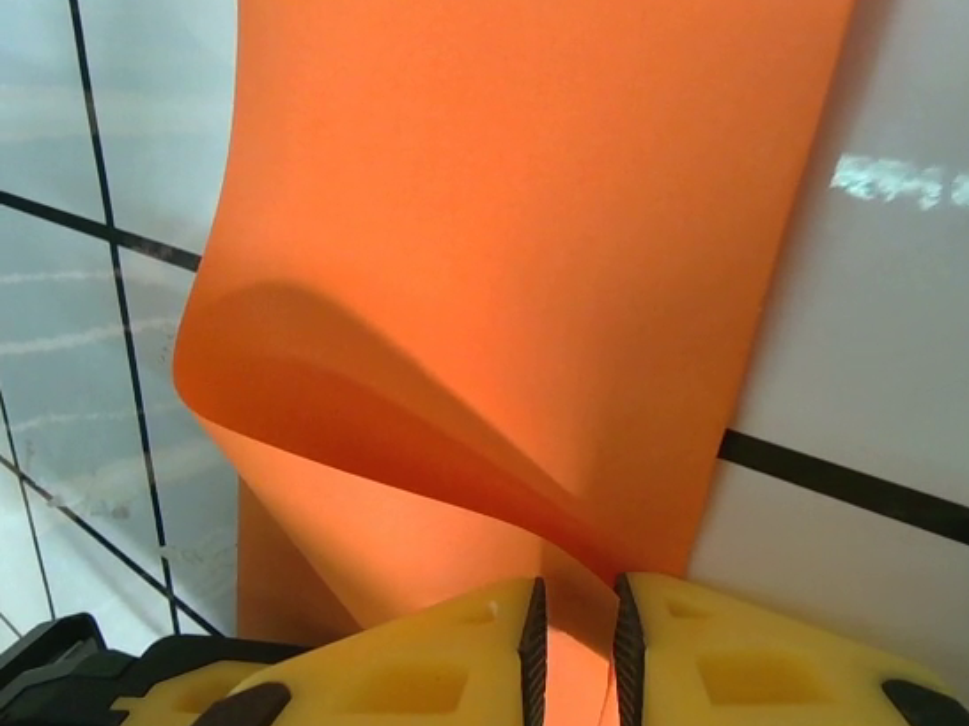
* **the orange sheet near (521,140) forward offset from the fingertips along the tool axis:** 2.0 cm
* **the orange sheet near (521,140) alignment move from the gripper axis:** left by 0.8 cm / up by 5.7 cm
